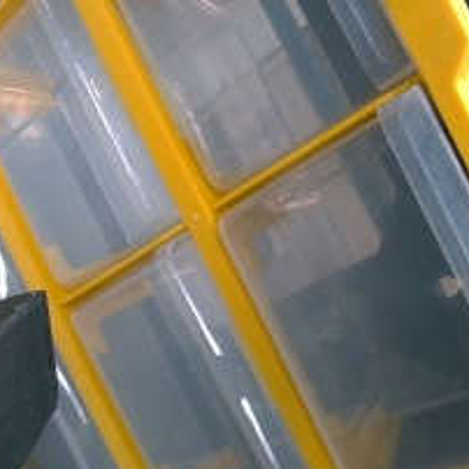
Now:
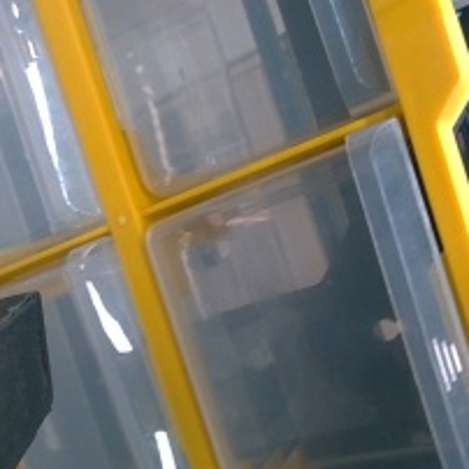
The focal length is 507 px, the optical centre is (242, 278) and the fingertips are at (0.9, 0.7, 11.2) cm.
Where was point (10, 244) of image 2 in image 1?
[97, 258]
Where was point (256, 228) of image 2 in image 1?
[311, 206]
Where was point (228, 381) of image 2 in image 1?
[312, 351]
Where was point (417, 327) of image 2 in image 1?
[463, 259]
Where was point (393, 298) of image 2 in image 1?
[439, 238]
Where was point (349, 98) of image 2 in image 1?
[375, 76]
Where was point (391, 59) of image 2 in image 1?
[405, 34]
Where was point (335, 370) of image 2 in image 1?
[404, 329]
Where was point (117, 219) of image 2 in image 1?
[191, 216]
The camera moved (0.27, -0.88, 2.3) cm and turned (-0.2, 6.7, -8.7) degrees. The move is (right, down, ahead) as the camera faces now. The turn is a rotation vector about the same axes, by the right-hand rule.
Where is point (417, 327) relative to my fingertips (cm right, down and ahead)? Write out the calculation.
In image 1: (463, 259)
Lens distortion: small
Corrected for the turn = (463, 259) rotated by (0.2, -6.7, 8.7) degrees = (396, 286)
Parallax in y = 286 - 327 = -41 px
Pixels from centre = 286 - 278 = 8 px
Depth = (focal length · move down - pixels from centre · move ahead) / parallax = (507 · (-0.88) - 8 · 2.3) / (-41) = (-446.16 - 18.4) / (-41) = -464.56 / (-41) = 11.3 cm
Right of the camera = (x - centre x) · depth / focal length = (417 - 242) · 11.3 / 507 = 3.9 cm
Down from the camera = (y - centre y) · depth / focal length = (327 - 278) · 11.3 / 507 = 1.1 cm
From the fingertips = (right, down, depth) - fingertips = (3.9, 1.1, 11.3) - (0.9, 0.7, 11.2) = (3.0, 0.4, 0.1) cm
Is that point where the fingertips would close? maybe
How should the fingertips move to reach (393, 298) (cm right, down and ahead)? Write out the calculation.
In image 1: (439, 238)
Lens distortion: small
Corrected for the turn = (439, 238) rotated by (0.2, -6.7, 8.7) degrees = (377, 263)
Parallax in y = 263 - 298 = -35 px
Pixels from centre = 263 - 278 = -15 px
Depth = (focal length · move down - pixels from centre · move ahead) / parallax = (507 · (-0.88) - (-15) · 2.3) / (-35) = (-446.16 - (-34.5)) / (-35) = -411.66 / (-35) = 11.8 cm
Right of the camera = (x - centre x) · depth / focal length = (393 - 242) · 11.8 / 507 = 3.5 cm
Down from the camera = (y - centre y) · depth / focal length = (298 - 278) · 11.8 / 507 = 0.5 cm
From the fingertips = (right, down, depth) - fingertips = (3.5, 0.5, 11.8) - (0.9, 0.7, 11.2) = (2.6, -0.2, 0.6) cm
Is that point where the fingertips would close? maybe
